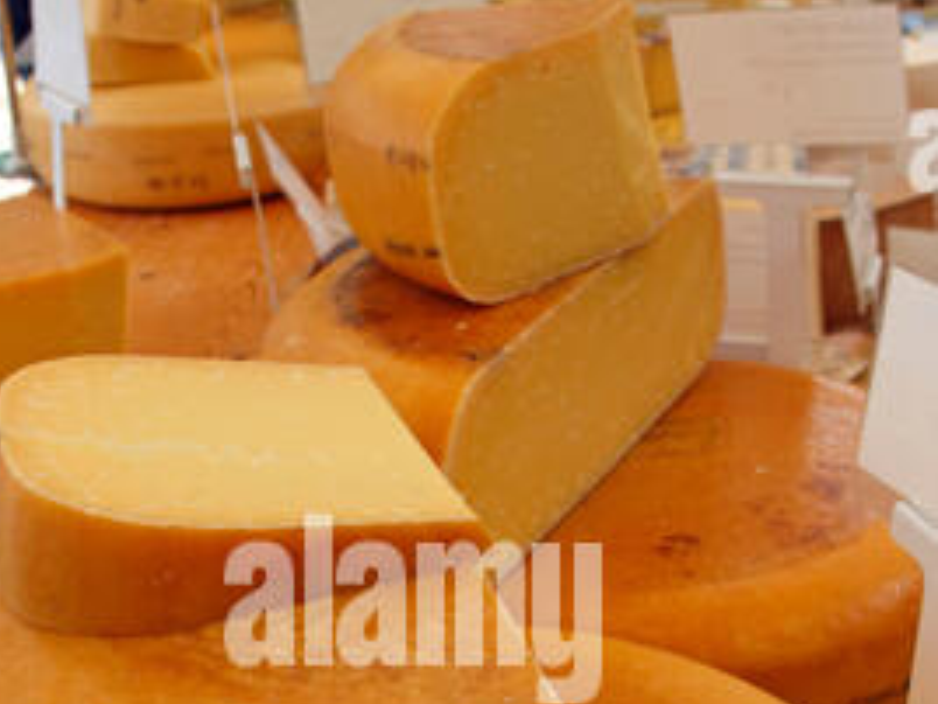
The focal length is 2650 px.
Looking at the round cheese wheel at pixel (761, 548) and the white price card at pixel (792, 75), the one further back is the white price card.
The longest side of the white price card at pixel (792, 75) is approximately 0.5 feet.
